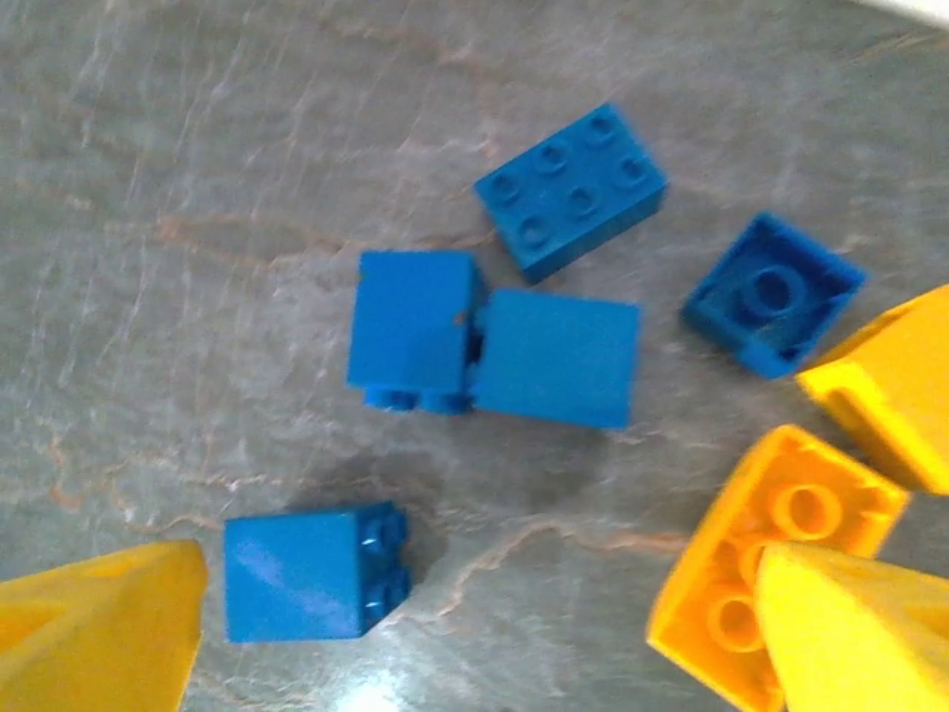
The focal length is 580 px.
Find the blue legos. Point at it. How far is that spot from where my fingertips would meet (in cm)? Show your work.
Where the fingertips would meet: pixel (482, 569), depth ~ 9.3 cm
Blue legos: pixel (571, 184), depth ~ 16.7 cm
Ahead = object depth - fingertip depth = 16.7 - 9.3 = 7.4 cm
Right of the fingertips ~ 2.6 cm
Down from the fingertips ~ -8.3 cm
Straight-line distance = sqrt(ahead**2 + right**2 + down**2) = sqrt(7.4**2 + 2.6**2 + (-8.3)**2) = 11.4 cm
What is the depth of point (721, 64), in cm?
18.5
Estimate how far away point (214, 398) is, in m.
0.198
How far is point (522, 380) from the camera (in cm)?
14.8
